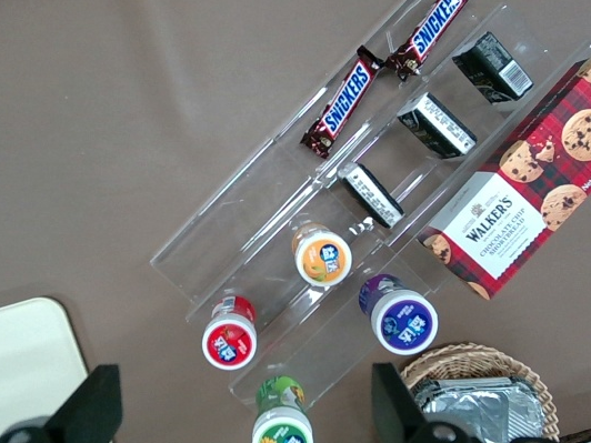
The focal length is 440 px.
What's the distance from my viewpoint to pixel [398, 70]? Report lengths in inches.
About 20.2 inches
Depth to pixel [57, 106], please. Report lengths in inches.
About 20.9 inches
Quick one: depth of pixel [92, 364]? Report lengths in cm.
About 60.8 centimeters
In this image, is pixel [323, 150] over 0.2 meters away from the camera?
Yes
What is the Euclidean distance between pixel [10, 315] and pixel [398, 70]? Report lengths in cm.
About 56.7 centimeters
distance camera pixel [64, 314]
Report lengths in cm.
About 56.1 centimeters
